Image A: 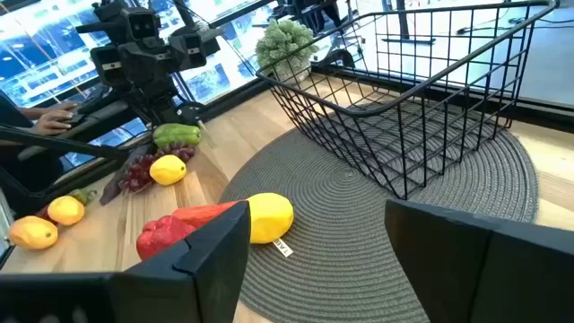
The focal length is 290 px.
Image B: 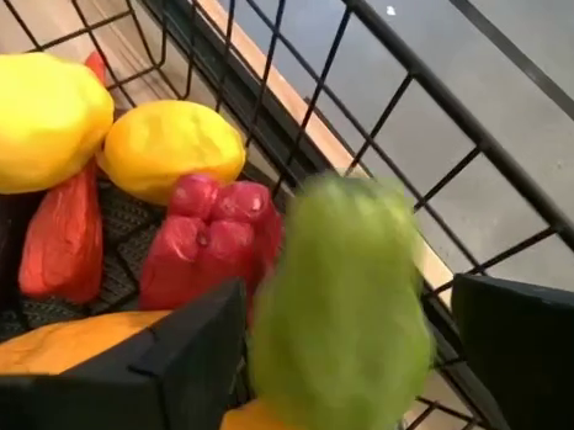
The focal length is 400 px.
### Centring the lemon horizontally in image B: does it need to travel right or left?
right

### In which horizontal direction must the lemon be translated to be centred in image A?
right

